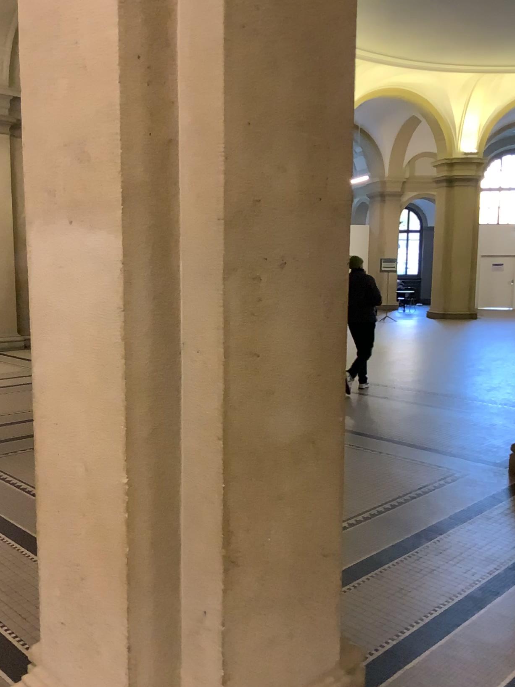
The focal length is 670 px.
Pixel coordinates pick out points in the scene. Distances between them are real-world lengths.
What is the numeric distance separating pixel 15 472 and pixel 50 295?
3312mm

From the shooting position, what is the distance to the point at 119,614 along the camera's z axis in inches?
73.9

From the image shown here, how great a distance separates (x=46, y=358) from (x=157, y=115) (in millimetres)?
777

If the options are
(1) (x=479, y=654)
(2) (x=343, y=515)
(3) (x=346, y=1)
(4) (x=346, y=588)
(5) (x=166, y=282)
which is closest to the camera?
(5) (x=166, y=282)

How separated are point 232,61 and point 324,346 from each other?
0.83m

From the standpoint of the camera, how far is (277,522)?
1.96 metres

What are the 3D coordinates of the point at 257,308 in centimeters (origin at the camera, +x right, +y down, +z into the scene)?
(0, -10, 183)

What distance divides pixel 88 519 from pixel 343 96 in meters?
1.44

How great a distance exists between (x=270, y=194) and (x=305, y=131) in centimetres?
22

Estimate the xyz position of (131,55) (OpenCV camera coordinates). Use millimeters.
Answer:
(-317, -726, 1687)

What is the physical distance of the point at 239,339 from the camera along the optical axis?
1800 mm

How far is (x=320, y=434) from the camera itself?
6.74ft

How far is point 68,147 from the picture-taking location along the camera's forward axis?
1.87 m

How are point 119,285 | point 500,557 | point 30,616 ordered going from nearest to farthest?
point 119,285, point 30,616, point 500,557

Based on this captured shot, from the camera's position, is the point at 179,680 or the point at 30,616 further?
the point at 30,616

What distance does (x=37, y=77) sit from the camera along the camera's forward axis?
193 cm

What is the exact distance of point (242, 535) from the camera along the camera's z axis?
1.87 m

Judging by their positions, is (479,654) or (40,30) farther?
(479,654)

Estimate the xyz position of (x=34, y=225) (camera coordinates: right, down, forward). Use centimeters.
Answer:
(-65, -34, 194)

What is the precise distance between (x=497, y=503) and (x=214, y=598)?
3.18 metres

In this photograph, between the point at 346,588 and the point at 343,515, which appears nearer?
the point at 346,588

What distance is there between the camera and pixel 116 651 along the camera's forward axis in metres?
1.90

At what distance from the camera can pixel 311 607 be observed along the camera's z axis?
212cm
